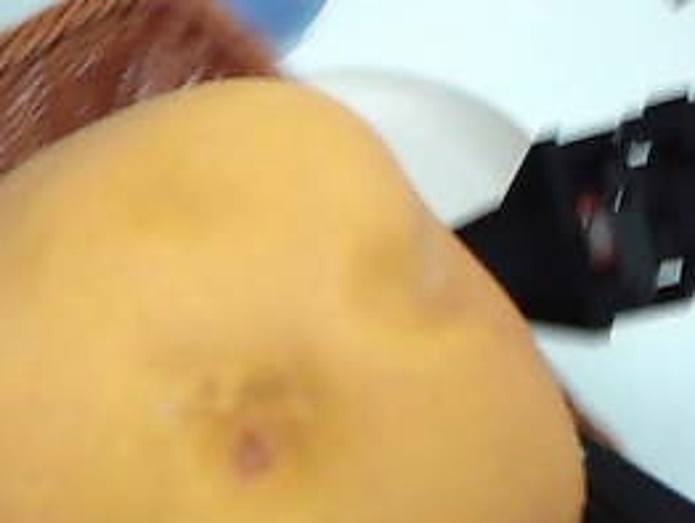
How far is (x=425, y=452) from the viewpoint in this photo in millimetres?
92

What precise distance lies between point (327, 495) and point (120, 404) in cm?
1.6

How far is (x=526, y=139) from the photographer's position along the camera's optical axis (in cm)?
80.6

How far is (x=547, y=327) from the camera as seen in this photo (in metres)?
0.411

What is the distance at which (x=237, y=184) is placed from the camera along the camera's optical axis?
0.098 metres

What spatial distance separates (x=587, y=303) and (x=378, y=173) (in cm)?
29.9

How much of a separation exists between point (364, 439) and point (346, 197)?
0.81 inches

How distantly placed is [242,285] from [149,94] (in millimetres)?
410

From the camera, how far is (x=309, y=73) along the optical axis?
85.0 centimetres

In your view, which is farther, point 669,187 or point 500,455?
point 669,187

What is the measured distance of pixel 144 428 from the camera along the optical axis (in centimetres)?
8.8

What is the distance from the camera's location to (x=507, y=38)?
3.101 feet

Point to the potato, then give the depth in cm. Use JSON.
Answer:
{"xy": [240, 481], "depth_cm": 8.7}

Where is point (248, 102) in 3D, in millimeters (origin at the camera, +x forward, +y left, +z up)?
(106, 9, 14)

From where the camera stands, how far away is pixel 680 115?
1.289 ft

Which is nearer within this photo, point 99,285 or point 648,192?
point 99,285

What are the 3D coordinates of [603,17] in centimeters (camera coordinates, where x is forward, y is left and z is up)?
(99.7, -20.7, 19.9)

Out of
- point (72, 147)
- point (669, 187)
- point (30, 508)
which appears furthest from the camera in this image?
point (669, 187)
